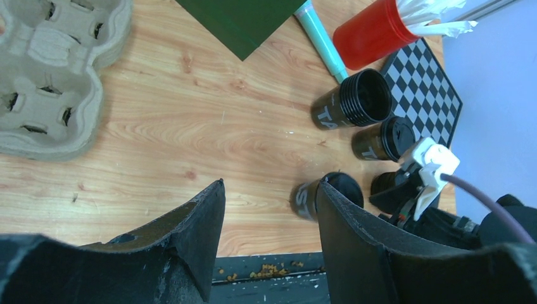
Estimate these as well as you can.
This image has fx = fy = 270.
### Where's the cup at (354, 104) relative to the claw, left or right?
Looks like right.

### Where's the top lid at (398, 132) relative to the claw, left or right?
Looks like right.

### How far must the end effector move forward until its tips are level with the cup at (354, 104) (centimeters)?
Still 24.6 centimeters.

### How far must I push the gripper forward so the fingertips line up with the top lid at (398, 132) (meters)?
Estimated 0.268 meters.

